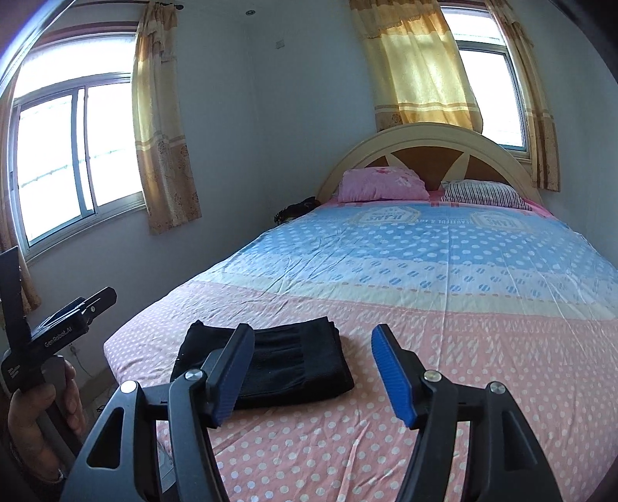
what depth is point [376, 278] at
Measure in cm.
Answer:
~56.3 centimeters
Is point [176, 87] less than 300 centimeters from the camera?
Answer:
yep
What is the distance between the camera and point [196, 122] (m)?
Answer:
~1.439 meters
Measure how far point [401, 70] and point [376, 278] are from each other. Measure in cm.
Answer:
~175.4 centimeters
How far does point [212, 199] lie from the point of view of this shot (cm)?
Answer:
~165.2 centimeters
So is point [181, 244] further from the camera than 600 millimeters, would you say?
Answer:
yep
